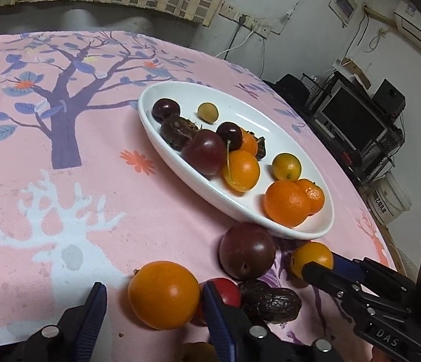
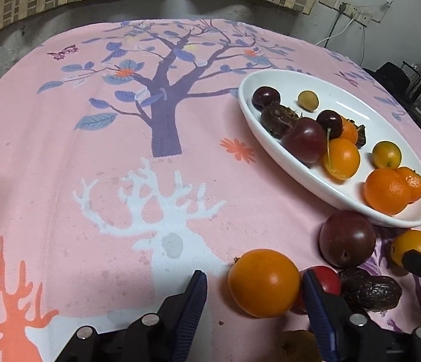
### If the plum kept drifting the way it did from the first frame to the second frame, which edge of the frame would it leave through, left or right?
right

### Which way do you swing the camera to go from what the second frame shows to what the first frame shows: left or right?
right

